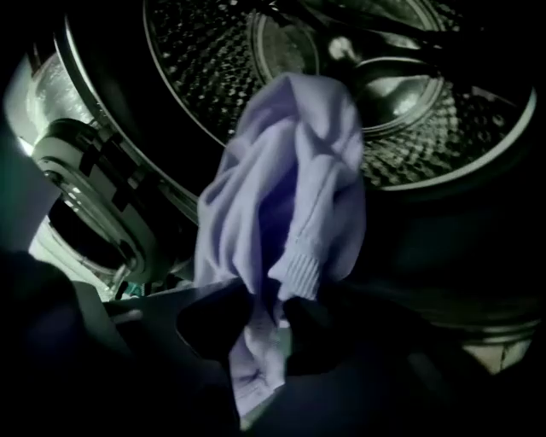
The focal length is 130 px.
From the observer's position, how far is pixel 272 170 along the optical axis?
10.0cm

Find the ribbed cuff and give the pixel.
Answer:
(299, 274)

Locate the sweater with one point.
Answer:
(281, 188)

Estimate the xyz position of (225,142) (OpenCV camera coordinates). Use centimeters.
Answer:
(-6.3, -10.1, 15.8)

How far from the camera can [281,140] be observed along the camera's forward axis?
9.9cm

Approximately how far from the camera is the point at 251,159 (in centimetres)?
10.7

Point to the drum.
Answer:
(418,128)

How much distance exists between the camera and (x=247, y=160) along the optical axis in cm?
10.8

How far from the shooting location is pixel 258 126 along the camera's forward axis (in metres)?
0.117

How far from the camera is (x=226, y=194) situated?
11.2cm

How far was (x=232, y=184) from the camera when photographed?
11.0 cm

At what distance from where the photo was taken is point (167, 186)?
15.9 centimetres
